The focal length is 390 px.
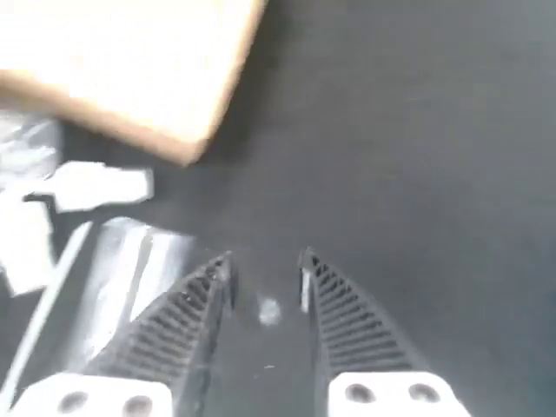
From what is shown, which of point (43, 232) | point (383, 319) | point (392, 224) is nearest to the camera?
point (383, 319)

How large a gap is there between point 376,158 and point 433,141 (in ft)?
0.153

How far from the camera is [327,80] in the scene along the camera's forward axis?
0.257m

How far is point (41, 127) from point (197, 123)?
8.5 cm

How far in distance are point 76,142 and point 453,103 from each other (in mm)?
246

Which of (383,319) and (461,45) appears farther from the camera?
(461,45)

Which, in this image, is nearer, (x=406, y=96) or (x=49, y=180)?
(x=49, y=180)

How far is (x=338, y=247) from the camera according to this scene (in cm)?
25.0

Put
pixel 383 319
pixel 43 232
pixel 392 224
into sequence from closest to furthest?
pixel 383 319
pixel 43 232
pixel 392 224

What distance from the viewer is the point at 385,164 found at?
10.34 inches

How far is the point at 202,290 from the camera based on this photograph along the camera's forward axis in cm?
11.1

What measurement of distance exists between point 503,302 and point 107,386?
0.920ft

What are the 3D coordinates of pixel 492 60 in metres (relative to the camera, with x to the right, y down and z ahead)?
(0.162, -0.107, 0.293)

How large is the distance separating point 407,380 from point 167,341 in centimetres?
5.2

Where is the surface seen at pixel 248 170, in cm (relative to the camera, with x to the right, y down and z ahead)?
(-1.5, -2.0, 23.8)

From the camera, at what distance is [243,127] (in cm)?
24.0

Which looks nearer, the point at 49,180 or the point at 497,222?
the point at 49,180

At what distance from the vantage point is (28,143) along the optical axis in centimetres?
20.2

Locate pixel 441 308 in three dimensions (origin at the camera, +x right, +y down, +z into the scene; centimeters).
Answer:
(11.3, 7.0, 26.5)

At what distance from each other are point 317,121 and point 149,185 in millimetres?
111

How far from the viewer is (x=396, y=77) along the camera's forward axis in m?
0.270

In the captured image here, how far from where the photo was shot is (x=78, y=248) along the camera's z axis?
208mm

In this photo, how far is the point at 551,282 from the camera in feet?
0.948
